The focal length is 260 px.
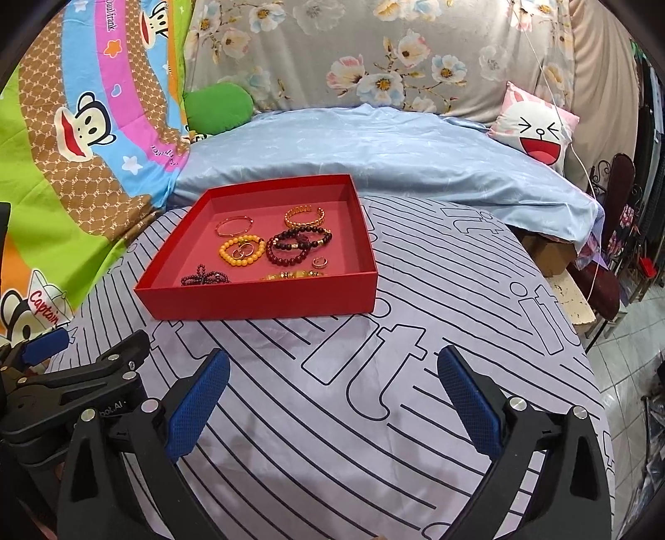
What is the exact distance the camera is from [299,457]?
147 millimetres

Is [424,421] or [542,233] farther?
[542,233]

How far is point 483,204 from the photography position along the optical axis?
1.569 feet

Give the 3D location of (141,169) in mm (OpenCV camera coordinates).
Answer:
(-460, -264, 448)

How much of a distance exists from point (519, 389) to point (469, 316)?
8.9 cm

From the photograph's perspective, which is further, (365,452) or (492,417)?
(365,452)

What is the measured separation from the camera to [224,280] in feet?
0.912

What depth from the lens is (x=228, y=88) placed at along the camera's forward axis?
0.871 metres

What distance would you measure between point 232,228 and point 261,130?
2.119 feet

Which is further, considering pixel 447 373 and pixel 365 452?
pixel 365 452

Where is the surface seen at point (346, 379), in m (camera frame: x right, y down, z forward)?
(0.010, 0.078, 0.191)

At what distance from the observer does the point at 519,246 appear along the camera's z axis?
0.318m

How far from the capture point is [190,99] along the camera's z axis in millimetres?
781

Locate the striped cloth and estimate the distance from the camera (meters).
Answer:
[374,395], 0.180 meters

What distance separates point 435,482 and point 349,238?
284 millimetres

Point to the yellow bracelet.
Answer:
(291, 275)

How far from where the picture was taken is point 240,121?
938 millimetres

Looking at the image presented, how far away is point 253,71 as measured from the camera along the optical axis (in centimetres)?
87.0

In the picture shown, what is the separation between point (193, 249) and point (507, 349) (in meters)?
0.403
